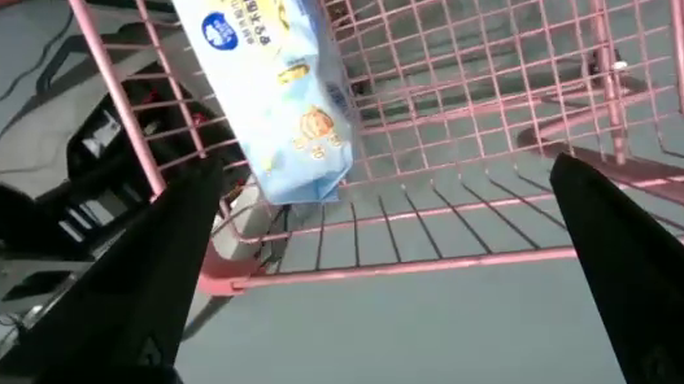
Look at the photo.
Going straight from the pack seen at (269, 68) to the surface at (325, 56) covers 3.9 centimetres.
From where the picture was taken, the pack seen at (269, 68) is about 27.7 centimetres away.
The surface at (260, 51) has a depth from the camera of 27.7 centimetres.
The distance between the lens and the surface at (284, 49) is 27.6 centimetres.
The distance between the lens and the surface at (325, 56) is 28.8 centimetres.
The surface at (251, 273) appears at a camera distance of 30.6 centimetres.
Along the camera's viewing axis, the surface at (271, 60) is 27.7 centimetres out.
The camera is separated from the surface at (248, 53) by 27.8 centimetres.
